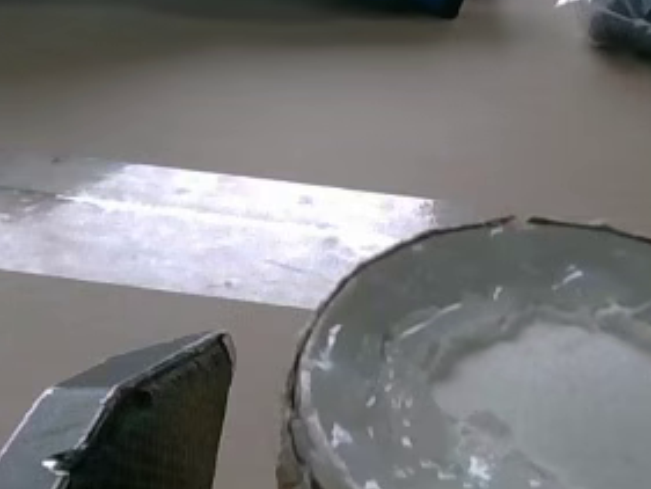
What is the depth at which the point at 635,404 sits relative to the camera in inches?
3.00

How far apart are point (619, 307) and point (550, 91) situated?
253 mm

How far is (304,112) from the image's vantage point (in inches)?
11.69

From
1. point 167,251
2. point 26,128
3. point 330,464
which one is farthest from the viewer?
point 26,128

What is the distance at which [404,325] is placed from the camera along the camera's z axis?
0.267 feet

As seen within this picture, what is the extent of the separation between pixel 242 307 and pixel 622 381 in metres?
0.14

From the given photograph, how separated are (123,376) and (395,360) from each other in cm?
2.4

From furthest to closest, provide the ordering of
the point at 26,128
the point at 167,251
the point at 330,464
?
1. the point at 26,128
2. the point at 167,251
3. the point at 330,464

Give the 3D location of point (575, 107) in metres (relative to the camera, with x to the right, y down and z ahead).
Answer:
(0.087, -0.048, 0.312)

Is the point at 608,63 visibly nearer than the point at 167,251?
No

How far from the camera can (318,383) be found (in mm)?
76

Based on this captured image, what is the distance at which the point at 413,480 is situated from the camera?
0.07 metres

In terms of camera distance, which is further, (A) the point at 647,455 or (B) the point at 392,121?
(B) the point at 392,121

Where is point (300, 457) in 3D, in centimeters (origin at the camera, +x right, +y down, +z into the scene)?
(-0.2, 1.6, 7.2)

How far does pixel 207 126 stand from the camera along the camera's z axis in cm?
28.3

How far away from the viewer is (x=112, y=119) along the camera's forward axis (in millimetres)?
286

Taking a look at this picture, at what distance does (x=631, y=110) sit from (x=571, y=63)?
4.2cm

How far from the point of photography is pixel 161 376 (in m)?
0.09

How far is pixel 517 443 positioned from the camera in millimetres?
74

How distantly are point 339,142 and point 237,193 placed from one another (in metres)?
0.04

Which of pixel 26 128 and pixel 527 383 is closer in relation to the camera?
pixel 527 383

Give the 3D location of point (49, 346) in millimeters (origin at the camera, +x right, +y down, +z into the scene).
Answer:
(-55, 21, 194)
